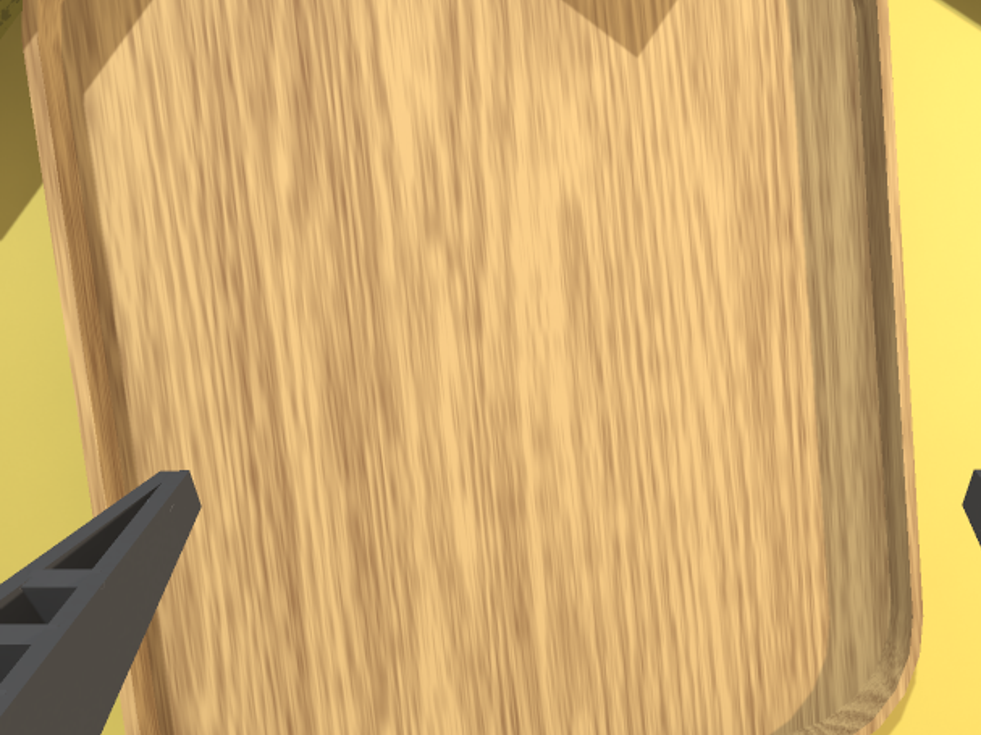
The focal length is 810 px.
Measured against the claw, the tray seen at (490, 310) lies left.
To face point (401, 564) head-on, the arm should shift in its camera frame down.
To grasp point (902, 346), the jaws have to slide right.
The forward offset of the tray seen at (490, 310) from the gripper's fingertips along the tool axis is 0.092 meters.
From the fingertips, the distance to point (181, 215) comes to 0.131 meters.
